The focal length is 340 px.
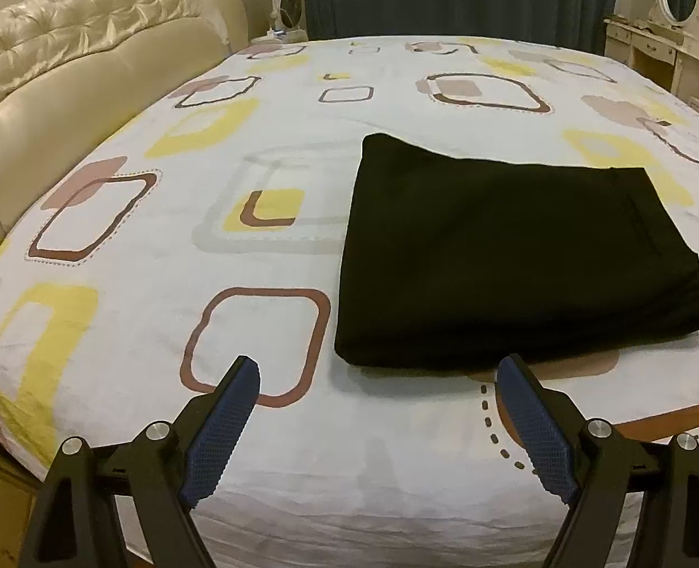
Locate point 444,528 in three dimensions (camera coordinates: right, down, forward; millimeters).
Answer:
(47, 131, 143)

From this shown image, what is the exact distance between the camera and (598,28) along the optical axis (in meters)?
1.73

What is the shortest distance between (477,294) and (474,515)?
0.13 m

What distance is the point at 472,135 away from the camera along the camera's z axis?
0.43 meters

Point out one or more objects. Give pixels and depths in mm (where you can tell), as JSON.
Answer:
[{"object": "black pants", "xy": [510, 257], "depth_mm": 209}, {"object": "cream tufted headboard", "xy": [57, 61]}, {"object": "patterned bed sheet", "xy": [163, 252], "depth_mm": 329}, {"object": "oval mirror", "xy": [678, 22]}]

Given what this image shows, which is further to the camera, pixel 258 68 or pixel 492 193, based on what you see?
pixel 258 68

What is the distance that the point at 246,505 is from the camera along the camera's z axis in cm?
16.2

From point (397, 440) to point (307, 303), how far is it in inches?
4.86

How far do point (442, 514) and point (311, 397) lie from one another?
106mm

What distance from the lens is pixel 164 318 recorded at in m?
0.27

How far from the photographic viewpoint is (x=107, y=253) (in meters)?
0.34

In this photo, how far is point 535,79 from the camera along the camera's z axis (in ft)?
2.14

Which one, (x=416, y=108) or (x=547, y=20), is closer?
(x=416, y=108)

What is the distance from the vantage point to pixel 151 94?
2.714 ft

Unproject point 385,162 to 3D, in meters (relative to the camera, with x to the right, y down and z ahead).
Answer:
(0.031, -0.110, 0.296)

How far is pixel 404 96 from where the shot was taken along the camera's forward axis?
565 mm

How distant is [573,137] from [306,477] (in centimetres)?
56.1

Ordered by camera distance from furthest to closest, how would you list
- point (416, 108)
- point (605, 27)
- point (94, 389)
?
point (605, 27), point (416, 108), point (94, 389)
